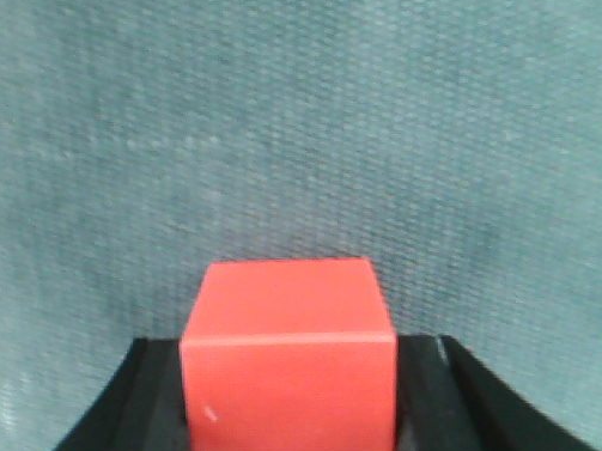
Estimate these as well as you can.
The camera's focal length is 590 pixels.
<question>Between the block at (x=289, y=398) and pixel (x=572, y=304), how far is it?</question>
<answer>2.5 inches</answer>
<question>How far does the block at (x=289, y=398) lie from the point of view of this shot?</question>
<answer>3.7 inches</answer>
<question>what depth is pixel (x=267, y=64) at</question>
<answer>4.3 inches</answer>
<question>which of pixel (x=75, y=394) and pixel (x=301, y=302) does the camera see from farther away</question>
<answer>pixel (x=75, y=394)</answer>
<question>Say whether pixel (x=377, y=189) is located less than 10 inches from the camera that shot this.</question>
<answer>yes</answer>
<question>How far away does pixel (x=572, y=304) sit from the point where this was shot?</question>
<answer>4.8 inches</answer>
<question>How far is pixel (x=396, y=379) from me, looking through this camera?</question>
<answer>4.0 inches</answer>
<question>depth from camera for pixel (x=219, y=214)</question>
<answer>4.6 inches</answer>
